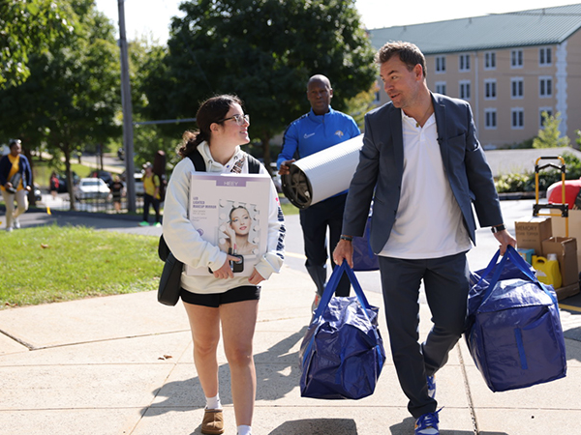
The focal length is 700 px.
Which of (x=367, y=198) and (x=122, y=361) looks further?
(x=122, y=361)

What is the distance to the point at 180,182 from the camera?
3359 millimetres

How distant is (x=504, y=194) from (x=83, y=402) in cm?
1978

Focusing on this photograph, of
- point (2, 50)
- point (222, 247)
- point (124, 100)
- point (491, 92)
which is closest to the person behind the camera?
point (222, 247)

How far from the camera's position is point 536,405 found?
13.3ft

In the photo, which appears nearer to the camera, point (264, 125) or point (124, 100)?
point (124, 100)

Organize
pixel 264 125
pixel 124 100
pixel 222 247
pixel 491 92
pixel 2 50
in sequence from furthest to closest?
1. pixel 491 92
2. pixel 264 125
3. pixel 124 100
4. pixel 2 50
5. pixel 222 247

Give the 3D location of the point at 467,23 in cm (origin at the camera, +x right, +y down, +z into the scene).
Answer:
(1665, -1830, 6691)

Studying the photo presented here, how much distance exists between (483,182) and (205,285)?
1.51m

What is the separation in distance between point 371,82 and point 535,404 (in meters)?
26.2

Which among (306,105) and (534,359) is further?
(306,105)

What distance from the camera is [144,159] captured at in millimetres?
52319

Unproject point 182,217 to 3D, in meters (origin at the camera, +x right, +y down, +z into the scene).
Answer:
(-0.51, 0.00, 3.31)

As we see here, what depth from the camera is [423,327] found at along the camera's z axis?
581 centimetres

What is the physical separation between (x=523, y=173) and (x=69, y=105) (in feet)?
58.7

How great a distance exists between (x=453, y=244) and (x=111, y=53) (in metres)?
28.9

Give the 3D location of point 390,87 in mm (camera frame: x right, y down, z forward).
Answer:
(493, -642, 3485)

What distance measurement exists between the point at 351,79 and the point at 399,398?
82.1 feet

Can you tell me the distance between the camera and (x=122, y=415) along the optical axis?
13.2 ft

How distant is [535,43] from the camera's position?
61.3 metres

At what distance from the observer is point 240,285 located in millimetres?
3447

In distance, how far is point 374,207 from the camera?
3.66 m

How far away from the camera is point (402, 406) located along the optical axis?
13.5ft
